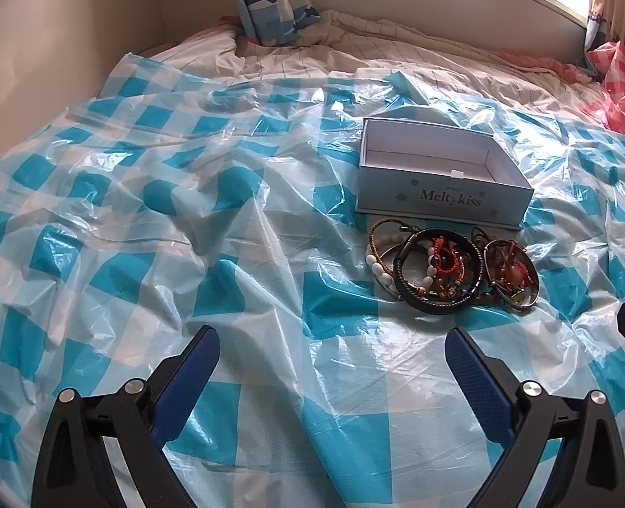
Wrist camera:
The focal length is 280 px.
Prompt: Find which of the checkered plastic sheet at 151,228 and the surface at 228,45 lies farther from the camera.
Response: surface at 228,45

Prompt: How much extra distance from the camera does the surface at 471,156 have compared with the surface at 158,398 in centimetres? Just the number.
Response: 25.1

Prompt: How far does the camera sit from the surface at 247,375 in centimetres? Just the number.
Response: 15.8

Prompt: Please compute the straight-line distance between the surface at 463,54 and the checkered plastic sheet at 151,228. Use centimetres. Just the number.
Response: 109.5

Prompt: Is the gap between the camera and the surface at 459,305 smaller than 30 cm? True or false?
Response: true

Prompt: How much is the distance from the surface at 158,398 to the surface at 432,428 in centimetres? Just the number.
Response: 13.7

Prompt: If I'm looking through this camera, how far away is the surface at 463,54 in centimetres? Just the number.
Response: 71.1

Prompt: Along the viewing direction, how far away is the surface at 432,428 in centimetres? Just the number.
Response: 12.3

